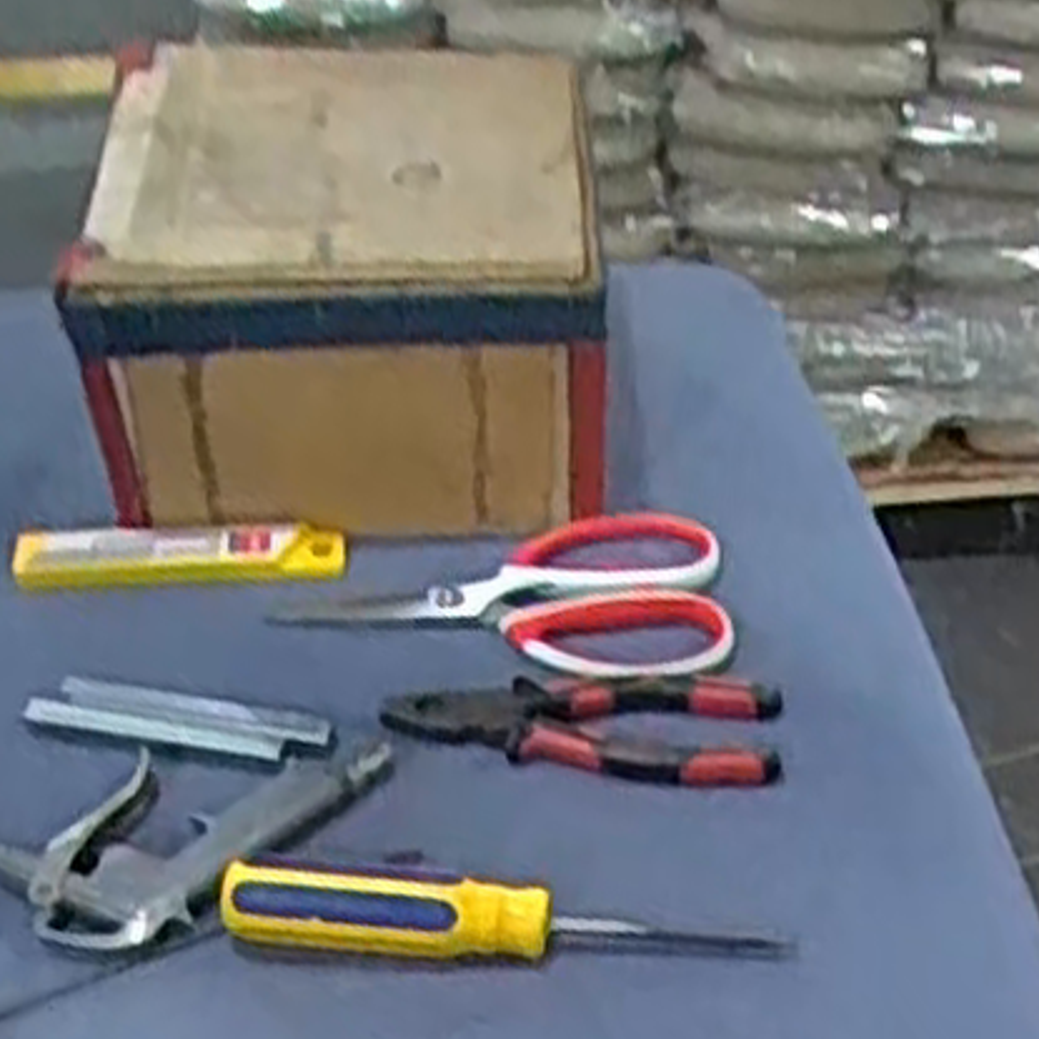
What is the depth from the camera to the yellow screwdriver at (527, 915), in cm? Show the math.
Edge pixels: (219, 911), (792, 944)
True span across the line of sight ~ 20.1 cm
Apparent span = sqrt((792 - 219)**2 + (944 - 911)**2) = 574 px
Focal length ~ 1870 px
Distance = focal length * true span / apparent span = 1870 * 20.1 / 574 = 65.5 cm
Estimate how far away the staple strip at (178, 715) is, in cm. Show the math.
Edge pixels: (27, 699), (333, 746)
True span across the line of sight ~ 12.1 cm
Apparent span = sqrt((333 - 27)**2 + (746 - 699)**2) = 310 px
Distance = focal length * true span / apparent span = 1870 * 12.1 / 310 = 73.0 cm
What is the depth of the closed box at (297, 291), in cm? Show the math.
Edge pixels: (52, 291), (605, 291)
True span across the line of sight ~ 25.0 cm
Apparent span = 605 - 52 = 553 px
Distance = focal length * true span / apparent span = 1870 * 25.0 / 553 = 84.5 cm
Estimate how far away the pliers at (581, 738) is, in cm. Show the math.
Edge pixels: (378, 715), (778, 715)
True span across the line of sight ~ 15.8 cm
Apparent span = 778 - 378 = 400 px
Distance = focal length * true span / apparent span = 1870 * 15.8 / 400 = 73.9 cm
